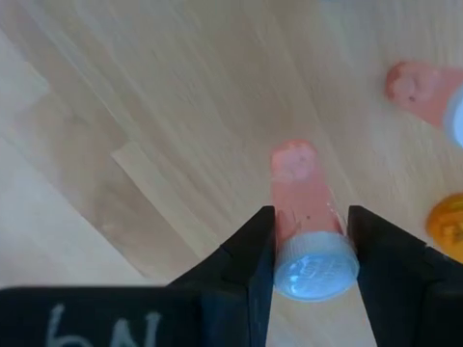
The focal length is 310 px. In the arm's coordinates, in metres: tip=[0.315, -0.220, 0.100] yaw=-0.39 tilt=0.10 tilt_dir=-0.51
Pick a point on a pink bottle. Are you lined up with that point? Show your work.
Pink bottle: at (302, 231)
Going straight down, the gripper lands at: (308, 224)
Error right in the image ≈ -0.005 m
Error up in the image ≈ 0.007 m (measured in the arm's xy plane; from this camera angle, the point appears below the landing spot)
Image right, in the arm's axes = (cos(yaw), sin(yaw)) = (cos(-0.39), sin(-0.39)) = (0.925, -0.380)
Image up, in the arm's axes = (-sin(yaw), cos(yaw)) = (0.380, 0.925)
Move = error right * image right + error up * image up = -0.005 * (0.925, -0.380) + 0.007 * (0.380, 0.925) = (-0.002, 0.008) m
New position = tip + move = (0.315, -0.220) + (-0.002, 0.008) = (0.313, -0.212) m
Distance to move = sqrt((-0.002)^2 + 0.008^2) = 0.008 m
Lined up (within 0.02 m)? 0.008 < 0.02, so yes
